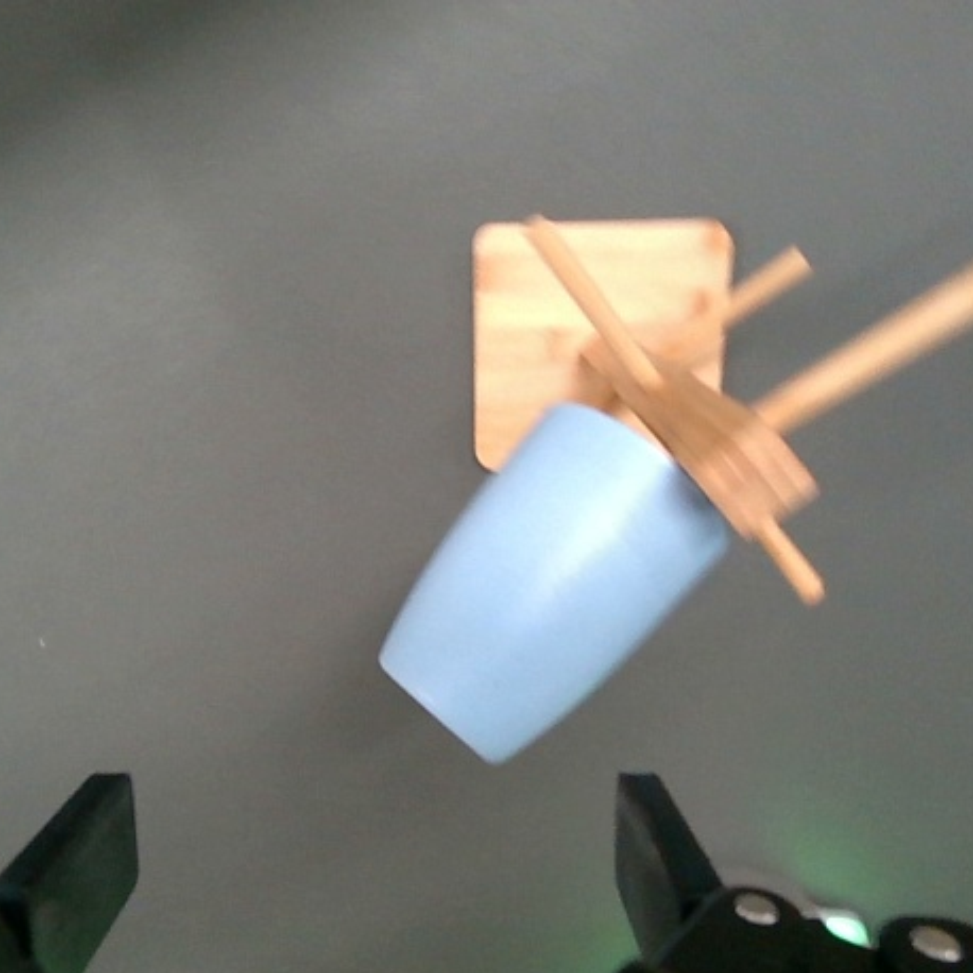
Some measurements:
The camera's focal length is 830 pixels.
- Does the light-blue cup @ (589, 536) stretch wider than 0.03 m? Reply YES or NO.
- YES
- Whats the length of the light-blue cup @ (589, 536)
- 11.3 cm
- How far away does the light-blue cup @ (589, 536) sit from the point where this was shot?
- 25.4 cm
